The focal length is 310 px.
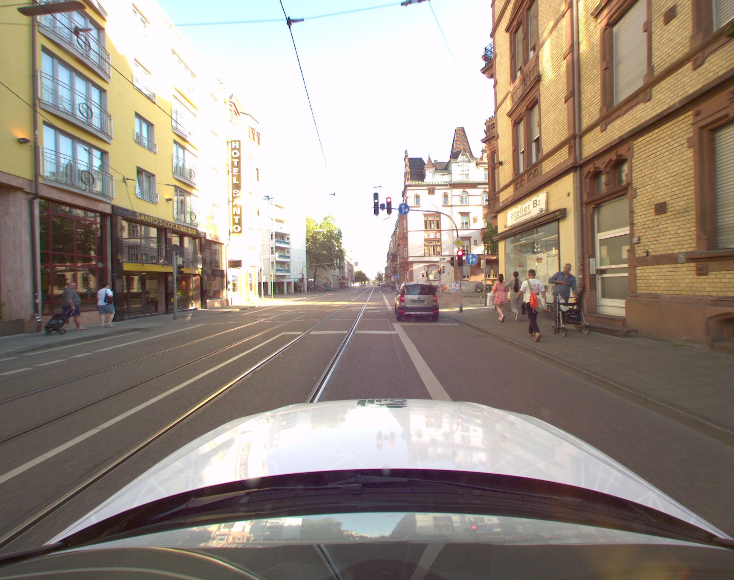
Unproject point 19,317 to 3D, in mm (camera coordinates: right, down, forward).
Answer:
(-11815, 922, 10920)

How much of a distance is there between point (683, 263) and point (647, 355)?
6.62ft

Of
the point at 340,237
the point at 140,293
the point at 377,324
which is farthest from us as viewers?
the point at 340,237

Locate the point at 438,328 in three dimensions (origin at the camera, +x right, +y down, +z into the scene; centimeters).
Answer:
(259, 134, 1096)

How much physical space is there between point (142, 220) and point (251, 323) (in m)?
8.28

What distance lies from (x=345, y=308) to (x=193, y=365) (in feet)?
46.0

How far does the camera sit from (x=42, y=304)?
454 inches

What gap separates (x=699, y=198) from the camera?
5331 millimetres

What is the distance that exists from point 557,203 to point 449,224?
131 ft

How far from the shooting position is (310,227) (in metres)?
70.4

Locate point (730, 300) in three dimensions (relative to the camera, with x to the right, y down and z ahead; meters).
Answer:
(6.06, 0.18, 4.88)

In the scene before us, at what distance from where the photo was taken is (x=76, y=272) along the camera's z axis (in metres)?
12.9

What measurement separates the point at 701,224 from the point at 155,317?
21316mm

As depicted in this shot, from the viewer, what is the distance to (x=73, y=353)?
9.02m

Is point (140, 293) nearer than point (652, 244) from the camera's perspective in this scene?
No

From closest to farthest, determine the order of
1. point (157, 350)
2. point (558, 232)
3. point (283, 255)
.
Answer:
1. point (157, 350)
2. point (558, 232)
3. point (283, 255)

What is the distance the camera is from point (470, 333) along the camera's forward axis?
9849mm

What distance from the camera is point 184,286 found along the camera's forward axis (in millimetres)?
24963

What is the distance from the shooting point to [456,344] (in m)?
7.97

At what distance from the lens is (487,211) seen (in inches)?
593

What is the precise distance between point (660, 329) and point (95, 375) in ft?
37.4

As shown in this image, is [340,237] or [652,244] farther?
[340,237]

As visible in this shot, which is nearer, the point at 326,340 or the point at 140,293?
the point at 326,340
